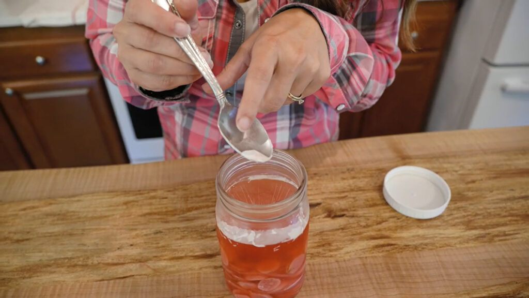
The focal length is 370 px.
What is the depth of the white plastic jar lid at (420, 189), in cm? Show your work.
Endpoints: (382, 193), (451, 193)
Real size ≈ 11.1 cm
Size in the image = 451 - 382 = 69 px
Distance = focal length * real size / size in the image = 370 * 11.1 / 69 = 59.5 cm
